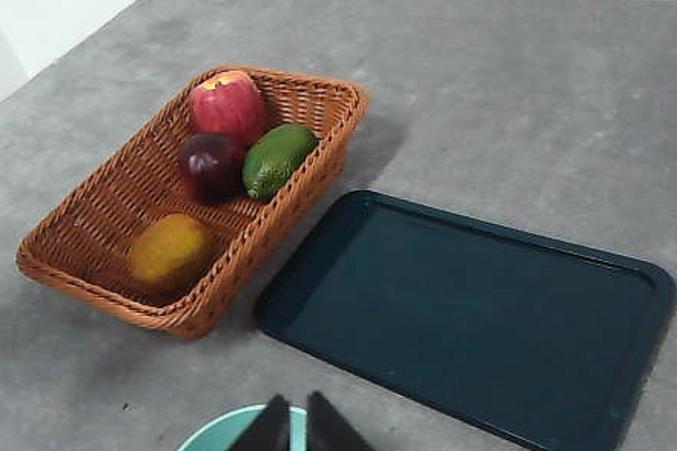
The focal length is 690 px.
If the golden oval fruit were knocked straight sideways toward the closer of the photo's left and right edges, which edge would it head for, left or right?
=> Left.
If you had to point to where the plate at <467, 319> is, would you point right or left of centre?
=> Right.
